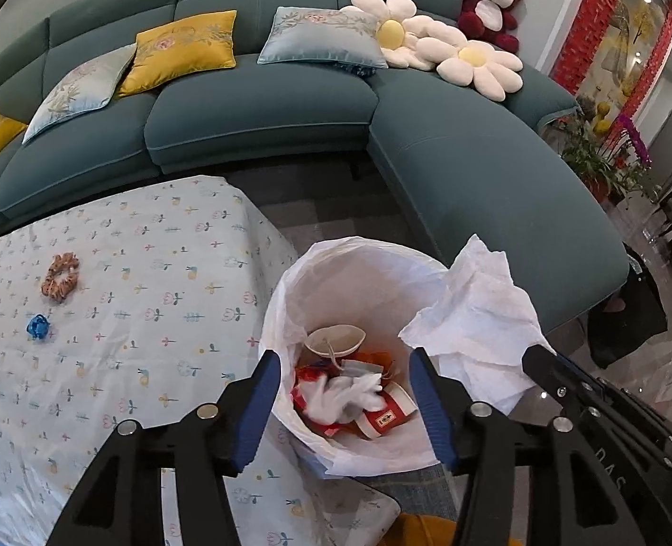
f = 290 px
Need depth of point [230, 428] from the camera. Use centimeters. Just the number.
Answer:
7.3
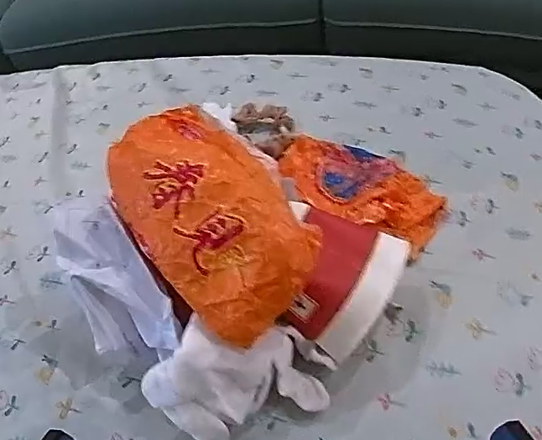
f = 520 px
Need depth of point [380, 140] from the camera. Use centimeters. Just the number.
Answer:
44.8
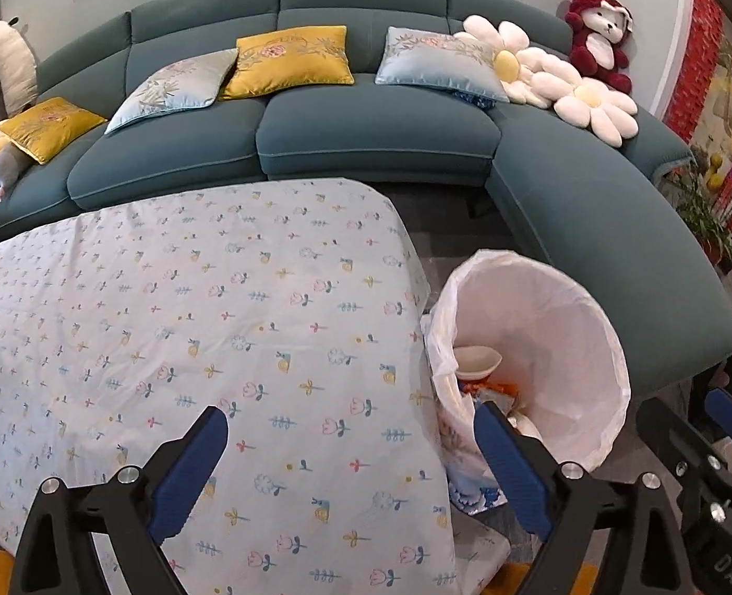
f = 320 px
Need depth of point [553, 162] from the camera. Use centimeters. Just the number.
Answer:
69.9
